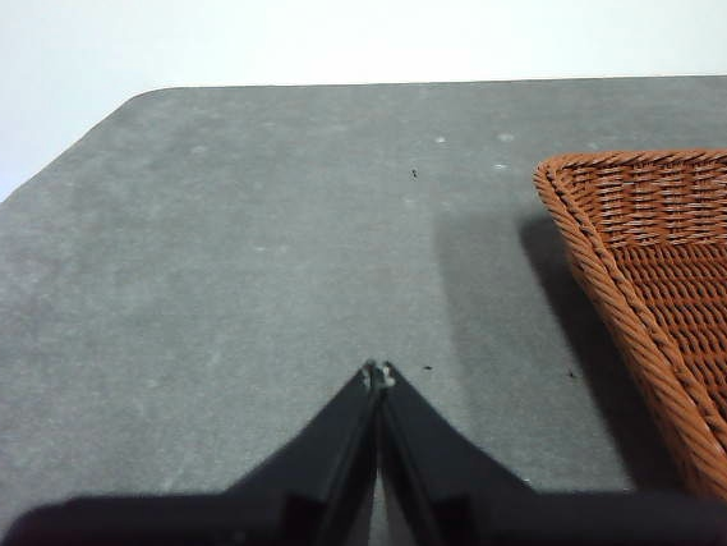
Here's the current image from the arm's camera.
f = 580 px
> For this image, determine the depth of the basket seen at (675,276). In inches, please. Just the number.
13.6
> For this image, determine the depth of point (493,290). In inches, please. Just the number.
14.1
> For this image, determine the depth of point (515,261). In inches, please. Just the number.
15.1
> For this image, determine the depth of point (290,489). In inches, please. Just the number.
3.1
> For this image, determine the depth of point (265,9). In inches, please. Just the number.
27.0
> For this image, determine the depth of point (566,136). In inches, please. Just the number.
22.2
